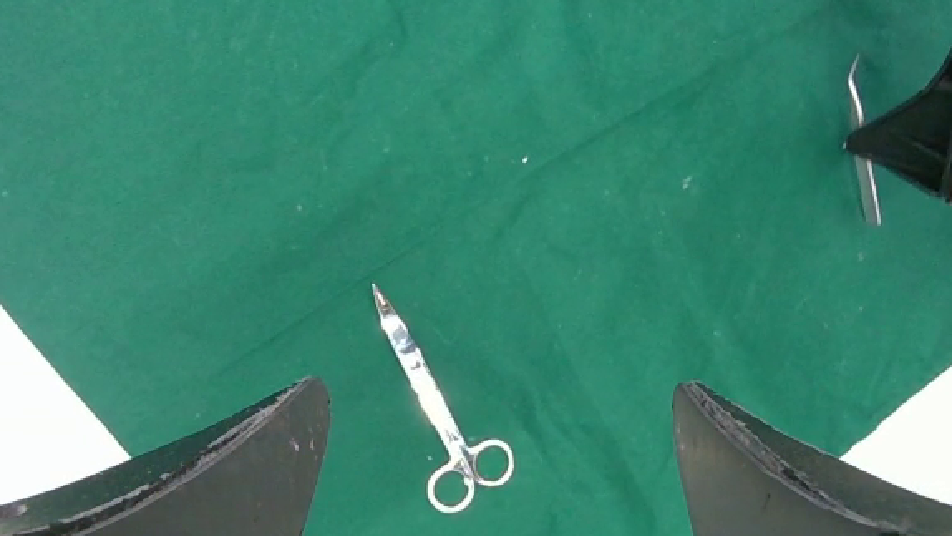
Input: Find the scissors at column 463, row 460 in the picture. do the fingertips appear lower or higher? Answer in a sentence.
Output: In the picture, the fingertips appear higher than the scissors at column 463, row 460.
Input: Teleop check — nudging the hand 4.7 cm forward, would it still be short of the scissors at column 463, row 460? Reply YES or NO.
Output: YES
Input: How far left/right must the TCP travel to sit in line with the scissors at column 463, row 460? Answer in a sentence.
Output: The left/right displacement of the scissors at column 463, row 460 relative to the tool tip is 3.0 cm to the left.
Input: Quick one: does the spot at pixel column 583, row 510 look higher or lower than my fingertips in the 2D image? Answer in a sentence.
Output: The spot at pixel column 583, row 510 is lower in the 2D image.
